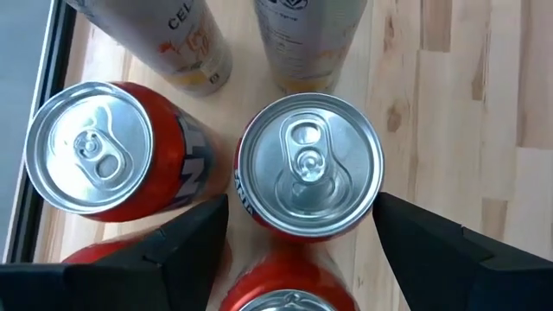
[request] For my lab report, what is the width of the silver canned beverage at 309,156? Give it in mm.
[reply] 54 mm
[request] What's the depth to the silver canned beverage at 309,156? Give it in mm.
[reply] 104 mm
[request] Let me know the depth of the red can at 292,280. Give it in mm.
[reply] 107 mm
